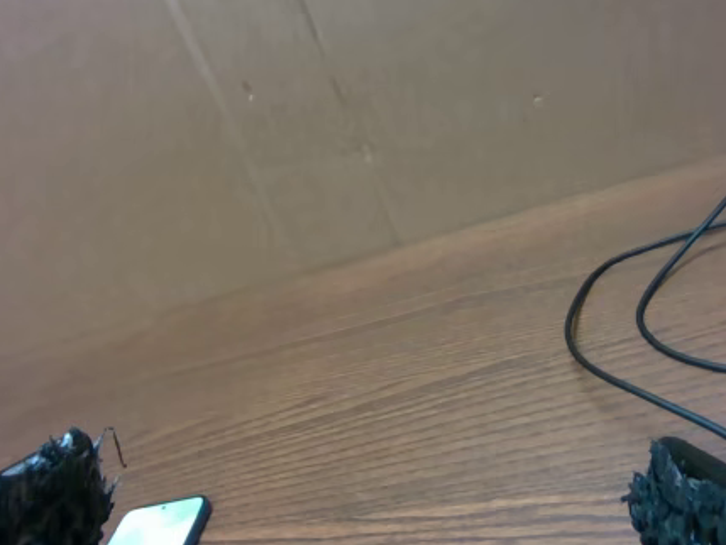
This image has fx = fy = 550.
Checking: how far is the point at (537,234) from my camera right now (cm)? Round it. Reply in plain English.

In this image, the depth of the point at (537,234) is roughly 55cm.

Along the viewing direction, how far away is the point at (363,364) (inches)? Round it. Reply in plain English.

The distance between the lens and the point at (363,364) is 19in.

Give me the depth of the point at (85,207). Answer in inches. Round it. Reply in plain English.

From the lens, the point at (85,207) is about 29in away.

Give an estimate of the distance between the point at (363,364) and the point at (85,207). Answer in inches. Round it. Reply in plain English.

Measured in 3D, the distance from the point at (363,364) to the point at (85,207) is 19in.

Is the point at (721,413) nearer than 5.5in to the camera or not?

No

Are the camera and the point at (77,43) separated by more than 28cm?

Yes

